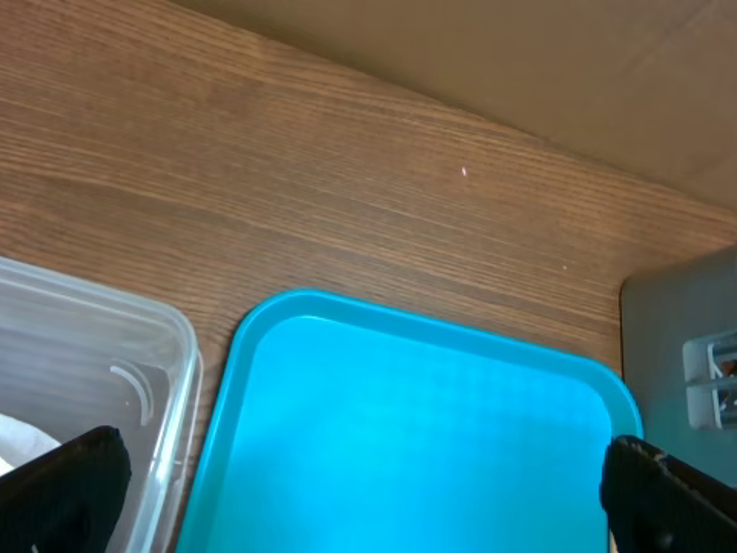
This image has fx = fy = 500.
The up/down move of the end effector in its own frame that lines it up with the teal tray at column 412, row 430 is 6.5 inches down.
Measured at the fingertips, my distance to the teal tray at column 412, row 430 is 9.8 inches.
